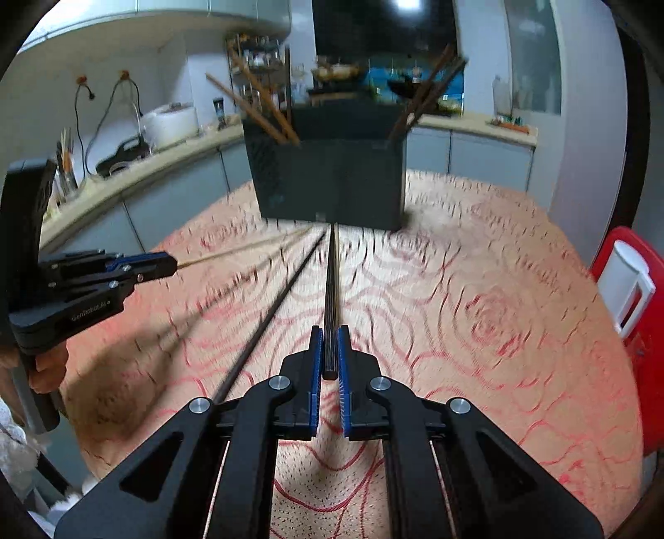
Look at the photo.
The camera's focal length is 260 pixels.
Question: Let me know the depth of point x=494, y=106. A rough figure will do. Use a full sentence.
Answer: Point x=494, y=106 has a depth from the camera of 1.01 meters.

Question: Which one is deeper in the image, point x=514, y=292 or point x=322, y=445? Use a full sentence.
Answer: Looking at point x=322, y=445 and point x=514, y=292, the one further back is point x=514, y=292.

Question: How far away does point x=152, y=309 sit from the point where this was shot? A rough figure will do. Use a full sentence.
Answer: The distance from the camera to point x=152, y=309 is 0.23 meters.

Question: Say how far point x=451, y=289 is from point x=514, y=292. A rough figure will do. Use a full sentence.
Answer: In the real scene, point x=451, y=289 and point x=514, y=292 are separated by 0.07 meters, point to point.

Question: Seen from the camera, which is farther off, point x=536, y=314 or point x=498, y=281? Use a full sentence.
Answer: Out of point x=536, y=314 and point x=498, y=281, the one further from the camera is point x=498, y=281.

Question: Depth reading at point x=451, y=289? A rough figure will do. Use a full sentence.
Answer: The picture puts point x=451, y=289 at a depth of 0.23 meters.

